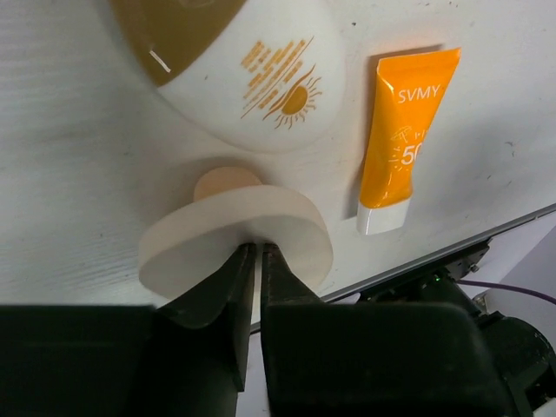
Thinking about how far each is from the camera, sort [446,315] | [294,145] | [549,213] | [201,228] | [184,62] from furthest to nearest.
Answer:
1. [549,213]
2. [294,145]
3. [201,228]
4. [184,62]
5. [446,315]

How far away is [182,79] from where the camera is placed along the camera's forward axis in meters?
0.103

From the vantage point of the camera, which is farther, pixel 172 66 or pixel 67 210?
pixel 67 210

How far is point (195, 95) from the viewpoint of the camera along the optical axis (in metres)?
0.109

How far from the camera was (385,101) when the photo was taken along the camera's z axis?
0.162 meters

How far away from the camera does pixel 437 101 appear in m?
0.170

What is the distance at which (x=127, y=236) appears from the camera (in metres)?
0.166

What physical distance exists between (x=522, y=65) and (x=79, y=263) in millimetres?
280

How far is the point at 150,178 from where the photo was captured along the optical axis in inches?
5.87

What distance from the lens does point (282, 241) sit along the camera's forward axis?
0.458 ft

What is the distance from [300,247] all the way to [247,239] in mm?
26

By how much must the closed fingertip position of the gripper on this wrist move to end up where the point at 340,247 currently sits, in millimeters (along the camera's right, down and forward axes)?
(60, 11, 122)

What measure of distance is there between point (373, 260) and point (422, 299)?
0.384ft

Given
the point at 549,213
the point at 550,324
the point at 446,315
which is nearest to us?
the point at 446,315

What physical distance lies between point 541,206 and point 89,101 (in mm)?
530

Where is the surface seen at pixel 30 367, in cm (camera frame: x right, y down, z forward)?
(-2.2, 1.4, 3.1)

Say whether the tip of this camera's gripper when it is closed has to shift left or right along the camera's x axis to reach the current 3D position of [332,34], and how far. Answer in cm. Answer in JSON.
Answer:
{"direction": "right", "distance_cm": 2.6}

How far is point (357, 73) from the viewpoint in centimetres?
15.9

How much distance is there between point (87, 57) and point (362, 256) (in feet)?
0.841

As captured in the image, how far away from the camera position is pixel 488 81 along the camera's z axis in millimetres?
208

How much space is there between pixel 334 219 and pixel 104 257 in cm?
14.6

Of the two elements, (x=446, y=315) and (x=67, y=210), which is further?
(x=67, y=210)

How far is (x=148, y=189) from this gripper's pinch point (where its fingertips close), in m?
0.057

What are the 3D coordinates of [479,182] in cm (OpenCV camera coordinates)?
(18.9, -2.6, 30.6)

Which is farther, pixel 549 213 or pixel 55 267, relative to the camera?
pixel 549 213

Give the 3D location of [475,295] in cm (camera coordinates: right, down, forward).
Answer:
(37.3, 15.3, 61.7)

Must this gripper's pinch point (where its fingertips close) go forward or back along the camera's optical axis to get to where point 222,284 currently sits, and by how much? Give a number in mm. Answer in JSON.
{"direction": "back", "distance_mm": 54}
